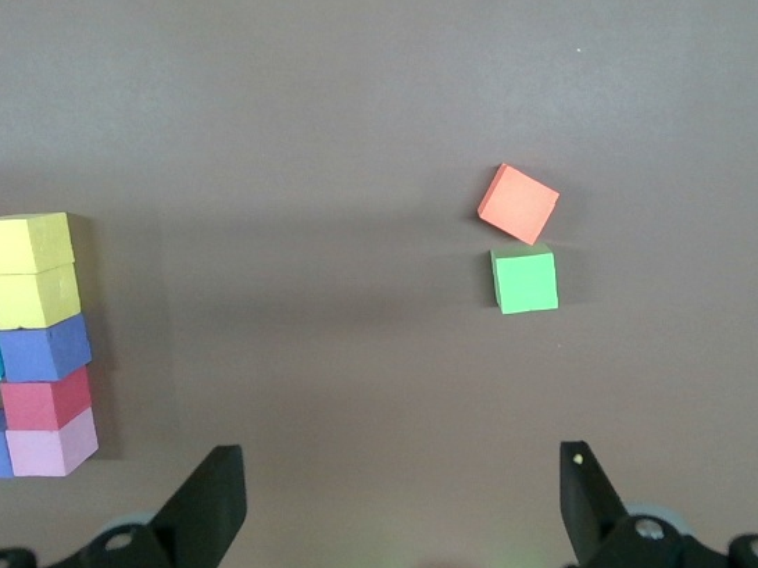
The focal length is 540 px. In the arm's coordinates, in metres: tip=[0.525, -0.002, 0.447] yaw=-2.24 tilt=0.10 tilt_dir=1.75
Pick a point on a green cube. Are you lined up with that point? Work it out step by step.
Green cube: at (524, 270)
Where the gripper would land: (452, 230)
Error right in the picture ~ 0.074 m
Error up in the picture ~ -0.032 m
Picture right, in the arm's axes = (cos(yaw), sin(yaw)) = (cos(-2.24), sin(-2.24)) = (-0.620, -0.784)
Picture up, in the arm's axes = (-sin(yaw), cos(yaw)) = (0.784, -0.620)
Move = error right * picture right + error up * picture up = 0.074 * (-0.620, -0.784) + (-0.032) * (0.784, -0.620) = (-0.071, -0.038) m
Goal = tip + move = (0.525, -0.002) + (-0.071, -0.038) = (0.454, -0.040) m
Distance to move = sqrt((-0.071)**2 + (-0.038)**2) = 0.081 m
Lined up (within 0.02 m)? 0.081 >= 0.02, so no
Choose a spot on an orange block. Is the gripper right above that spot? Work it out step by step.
Orange block: at (517, 204)
Where the gripper would land: (452, 230)
Error right in the picture ~ 0.066 m
Error up in the picture ~ 0.034 m
Picture right, in the arm's axes = (cos(yaw), sin(yaw)) = (cos(-2.24), sin(-2.24)) = (-0.620, -0.784)
Picture up, in the arm's axes = (-sin(yaw), cos(yaw)) = (0.784, -0.620)
Move = error right * picture right + error up * picture up = 0.066 * (-0.620, -0.784) + 0.034 * (0.784, -0.620) = (-0.014, -0.073) m
Goal = tip + move = (0.525, -0.002) + (-0.014, -0.073) = (0.511, -0.075) m
Distance to move = sqrt((-0.014)**2 + (-0.073)**2) = 0.074 m
Lined up (within 0.02 m)? 0.074 >= 0.02, so no
